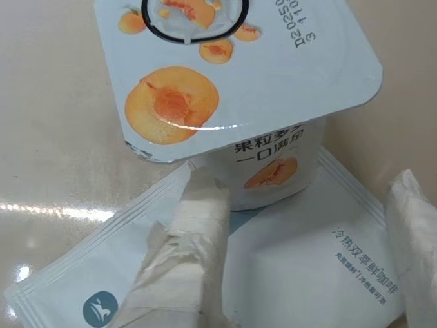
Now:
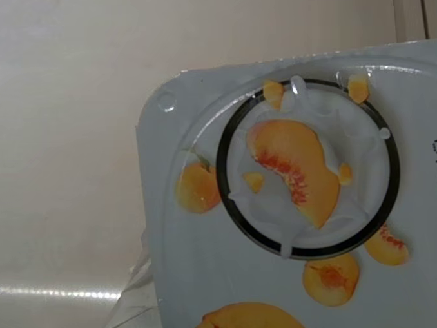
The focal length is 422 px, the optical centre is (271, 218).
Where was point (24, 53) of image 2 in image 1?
out of view
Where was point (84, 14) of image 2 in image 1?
out of view
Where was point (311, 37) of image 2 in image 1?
out of view
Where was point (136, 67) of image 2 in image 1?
out of view
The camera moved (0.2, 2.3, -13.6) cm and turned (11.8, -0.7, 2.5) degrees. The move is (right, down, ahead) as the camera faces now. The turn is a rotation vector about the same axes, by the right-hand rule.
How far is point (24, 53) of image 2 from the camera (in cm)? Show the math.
In image 1: out of view, so can't triangulate
Depth by eye ~ 39.5 cm
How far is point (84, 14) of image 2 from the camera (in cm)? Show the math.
In image 1: out of view, so can't triangulate
Depth by eye ~ 41.7 cm
